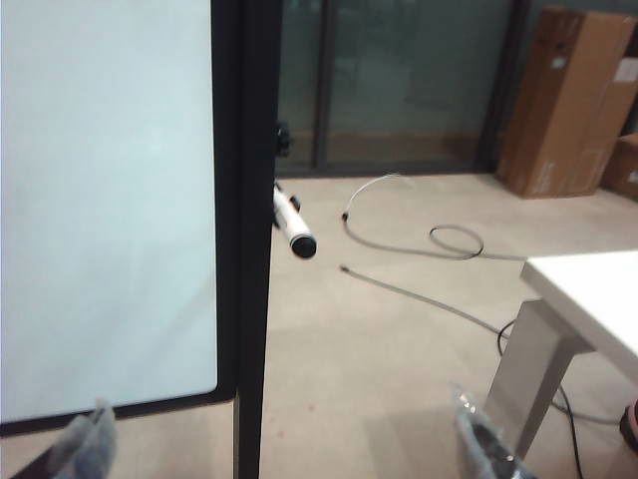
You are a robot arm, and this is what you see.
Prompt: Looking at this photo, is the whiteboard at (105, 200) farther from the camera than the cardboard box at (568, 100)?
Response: no

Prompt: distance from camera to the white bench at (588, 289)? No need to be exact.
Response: 0.4 m

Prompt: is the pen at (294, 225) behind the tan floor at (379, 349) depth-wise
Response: no

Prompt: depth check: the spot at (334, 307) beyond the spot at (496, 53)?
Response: no

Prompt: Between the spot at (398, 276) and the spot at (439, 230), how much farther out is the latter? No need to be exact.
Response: 0.4 m

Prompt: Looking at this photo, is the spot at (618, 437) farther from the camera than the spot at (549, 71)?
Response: no

